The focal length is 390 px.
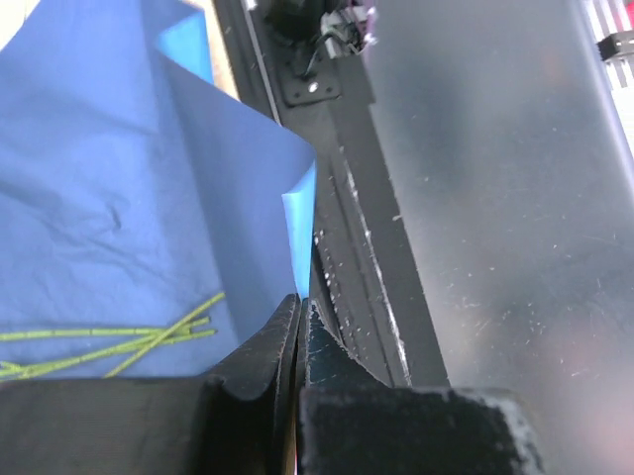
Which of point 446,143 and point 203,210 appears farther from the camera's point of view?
point 446,143

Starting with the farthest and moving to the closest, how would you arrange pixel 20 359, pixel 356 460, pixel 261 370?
1. pixel 20 359
2. pixel 261 370
3. pixel 356 460

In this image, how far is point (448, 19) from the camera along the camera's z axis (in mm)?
524

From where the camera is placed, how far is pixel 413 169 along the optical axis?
1.572 ft

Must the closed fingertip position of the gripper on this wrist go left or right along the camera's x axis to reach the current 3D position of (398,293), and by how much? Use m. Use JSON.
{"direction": "right", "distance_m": 0.096}

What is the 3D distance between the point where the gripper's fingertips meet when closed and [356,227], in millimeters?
310

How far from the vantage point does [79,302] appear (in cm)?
38.0

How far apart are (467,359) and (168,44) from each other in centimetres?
49.5

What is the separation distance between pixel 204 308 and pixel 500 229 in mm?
376

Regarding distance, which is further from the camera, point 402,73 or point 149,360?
point 402,73

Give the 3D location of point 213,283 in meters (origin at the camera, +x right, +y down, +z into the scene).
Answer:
(-0.117, 0.046, 0.412)

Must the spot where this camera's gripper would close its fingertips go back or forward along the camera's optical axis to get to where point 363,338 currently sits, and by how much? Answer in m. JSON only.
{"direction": "forward", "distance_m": 0.288}

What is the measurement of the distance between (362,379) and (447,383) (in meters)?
0.427

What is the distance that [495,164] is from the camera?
0.509 m

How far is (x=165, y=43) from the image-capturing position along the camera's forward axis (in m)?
0.414

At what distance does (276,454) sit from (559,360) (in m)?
0.545

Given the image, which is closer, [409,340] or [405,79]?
[409,340]

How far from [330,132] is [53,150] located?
0.968ft

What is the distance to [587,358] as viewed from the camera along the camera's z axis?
504 millimetres

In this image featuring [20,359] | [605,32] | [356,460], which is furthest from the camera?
[605,32]

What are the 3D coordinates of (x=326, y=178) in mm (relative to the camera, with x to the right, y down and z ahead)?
(3, -72, 452)

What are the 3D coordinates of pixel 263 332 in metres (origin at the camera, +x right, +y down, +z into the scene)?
(-0.016, 0.025, 0.104)

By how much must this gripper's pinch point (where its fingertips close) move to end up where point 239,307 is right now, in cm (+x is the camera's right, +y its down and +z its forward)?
(-7.6, 4.2, 23.8)

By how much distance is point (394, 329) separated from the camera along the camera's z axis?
0.446 meters

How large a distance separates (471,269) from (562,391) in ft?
0.652

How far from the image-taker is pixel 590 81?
1.864 feet

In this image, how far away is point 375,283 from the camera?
0.448m
